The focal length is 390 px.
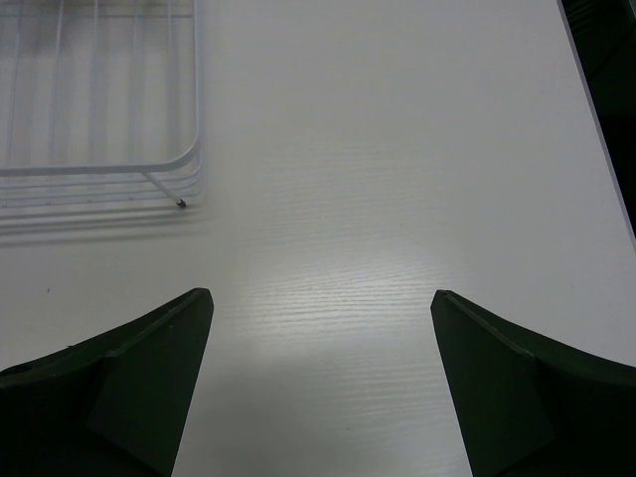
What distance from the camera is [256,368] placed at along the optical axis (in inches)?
11.63

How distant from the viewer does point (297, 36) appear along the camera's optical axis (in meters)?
0.377

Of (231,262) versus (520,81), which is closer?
(231,262)

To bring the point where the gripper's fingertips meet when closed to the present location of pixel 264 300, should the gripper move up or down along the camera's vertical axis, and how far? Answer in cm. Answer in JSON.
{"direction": "down", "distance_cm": 2.4}

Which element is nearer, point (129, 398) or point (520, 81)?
point (129, 398)

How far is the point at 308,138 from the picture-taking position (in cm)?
35.0

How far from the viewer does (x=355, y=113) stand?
362 millimetres

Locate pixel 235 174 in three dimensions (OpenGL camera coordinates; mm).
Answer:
(-77, 59, -333)

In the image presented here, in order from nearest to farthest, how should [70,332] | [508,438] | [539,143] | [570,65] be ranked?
[508,438], [70,332], [539,143], [570,65]

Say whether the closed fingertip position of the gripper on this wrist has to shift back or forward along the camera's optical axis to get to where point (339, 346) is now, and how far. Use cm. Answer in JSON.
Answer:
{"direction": "forward", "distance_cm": 15.8}

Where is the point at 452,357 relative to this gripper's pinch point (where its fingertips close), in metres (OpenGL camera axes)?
(0.044, -0.015, 0.023)

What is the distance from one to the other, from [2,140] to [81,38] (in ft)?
0.379

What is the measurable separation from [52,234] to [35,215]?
2.1cm

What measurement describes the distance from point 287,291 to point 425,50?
0.913 ft

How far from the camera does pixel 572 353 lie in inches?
3.37

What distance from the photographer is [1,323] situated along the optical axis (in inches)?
11.14

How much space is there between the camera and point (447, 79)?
38.4cm

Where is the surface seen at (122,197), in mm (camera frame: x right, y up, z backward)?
(-165, 38, -317)

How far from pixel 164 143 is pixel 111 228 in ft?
0.274

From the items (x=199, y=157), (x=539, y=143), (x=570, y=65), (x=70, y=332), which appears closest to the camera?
(x=70, y=332)

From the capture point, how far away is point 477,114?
0.378 metres

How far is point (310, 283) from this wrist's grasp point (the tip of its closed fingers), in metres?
0.168

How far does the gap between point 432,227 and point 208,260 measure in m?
0.192

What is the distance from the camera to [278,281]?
314 mm

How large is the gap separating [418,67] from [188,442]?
0.385 metres

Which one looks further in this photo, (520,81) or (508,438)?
(520,81)

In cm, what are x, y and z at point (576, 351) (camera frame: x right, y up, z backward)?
(5.7, -2.4, -8.7)
